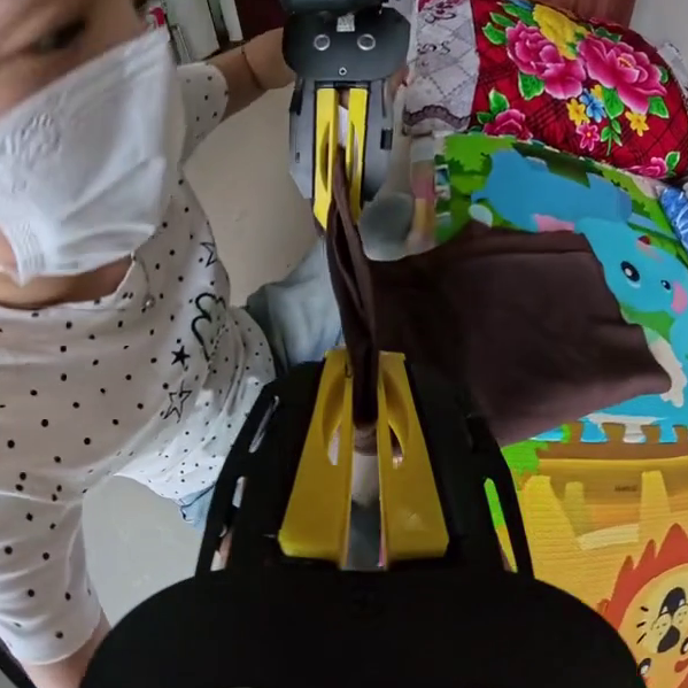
Q1. Range to the point at (265, 358)?
A: 0.44 metres
B: 0.71 metres
C: 1.13 metres
A1. B

Q2. Range to the point at (450, 334)?
A: 0.87 metres
B: 0.56 metres
A2. B

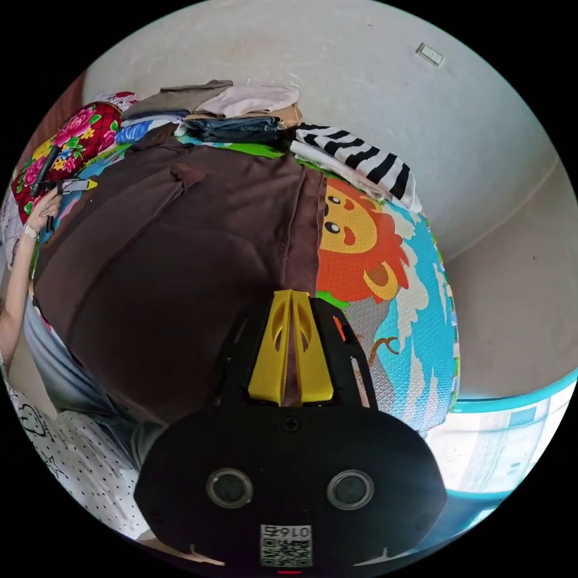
Q3. Range to the point at (401, 345)?
A: 0.50 metres
B: 0.32 metres
C: 0.20 metres
D: 0.13 metres
A3. B

Q4. Range to the point at (165, 391)?
A: 0.19 metres
B: 0.37 metres
A4. A

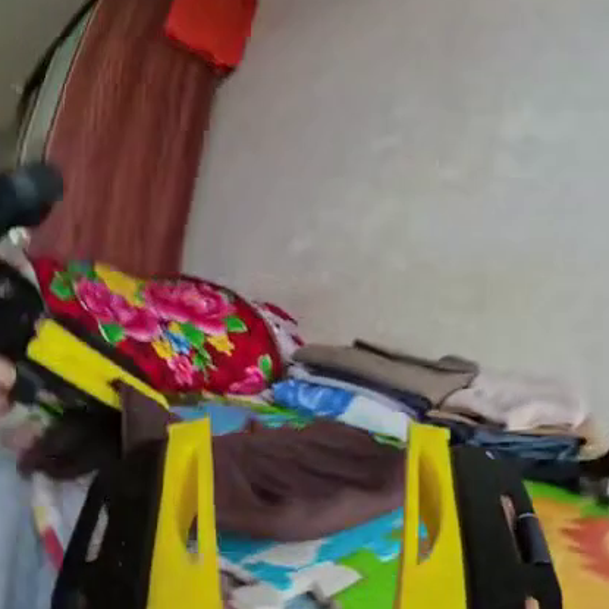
Q5. Range to the point at (505, 264)?
A: 0.94 metres
B: 1.44 metres
A5. B

Q6. Range to the point at (383, 65)?
A: 1.88 metres
B: 7.18 metres
C: 2.94 metres
D: 4.59 metres
A6. A

